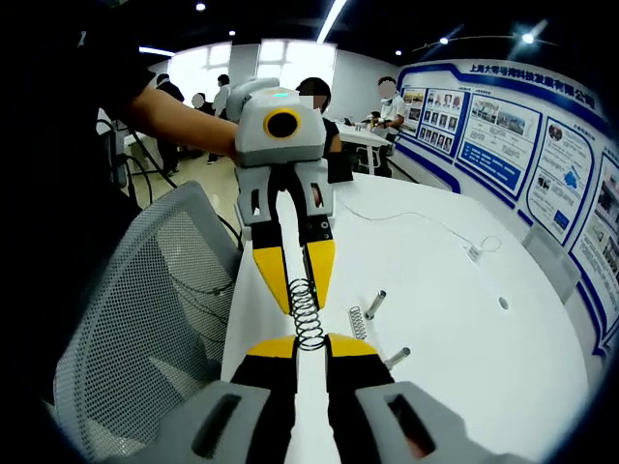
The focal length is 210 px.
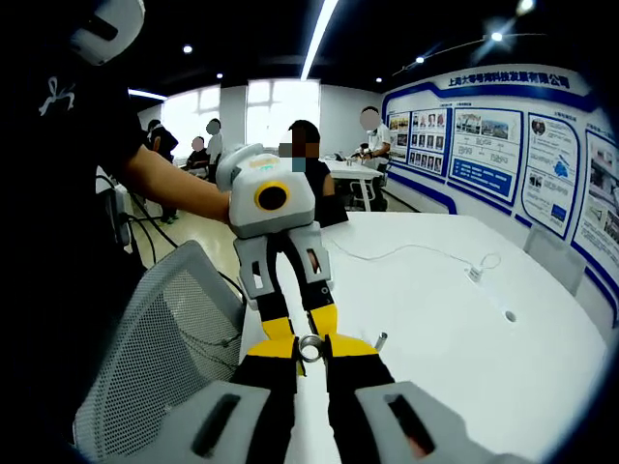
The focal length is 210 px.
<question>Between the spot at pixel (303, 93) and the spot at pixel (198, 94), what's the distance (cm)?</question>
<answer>258 cm</answer>
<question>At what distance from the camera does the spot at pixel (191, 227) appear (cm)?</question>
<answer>271 cm</answer>
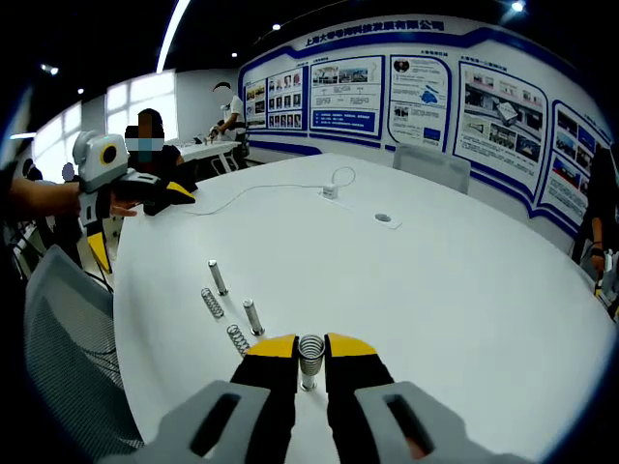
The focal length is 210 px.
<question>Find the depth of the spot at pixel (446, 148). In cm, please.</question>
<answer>152 cm</answer>
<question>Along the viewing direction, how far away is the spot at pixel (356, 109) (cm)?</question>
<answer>206 cm</answer>
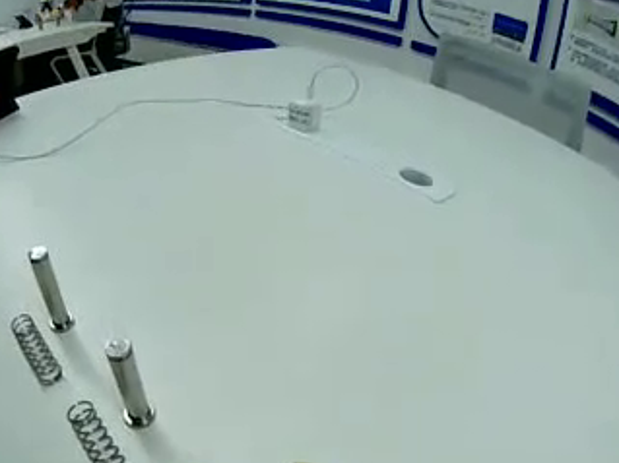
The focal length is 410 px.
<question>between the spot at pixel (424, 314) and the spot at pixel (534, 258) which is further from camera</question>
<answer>The spot at pixel (534, 258)</answer>
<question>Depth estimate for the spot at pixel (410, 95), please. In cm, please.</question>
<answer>83 cm</answer>
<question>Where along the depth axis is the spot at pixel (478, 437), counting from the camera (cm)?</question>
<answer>20 cm</answer>
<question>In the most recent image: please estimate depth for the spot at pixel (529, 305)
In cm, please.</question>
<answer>30 cm</answer>
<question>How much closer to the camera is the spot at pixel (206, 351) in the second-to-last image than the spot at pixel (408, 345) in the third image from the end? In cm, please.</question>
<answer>10 cm</answer>
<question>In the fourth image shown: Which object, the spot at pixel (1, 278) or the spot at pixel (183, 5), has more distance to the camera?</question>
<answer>The spot at pixel (183, 5)</answer>
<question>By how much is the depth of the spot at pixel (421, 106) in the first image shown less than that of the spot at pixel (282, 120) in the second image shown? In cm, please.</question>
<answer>120 cm</answer>
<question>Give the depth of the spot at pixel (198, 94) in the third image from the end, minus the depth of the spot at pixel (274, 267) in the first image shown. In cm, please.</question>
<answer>325 cm</answer>
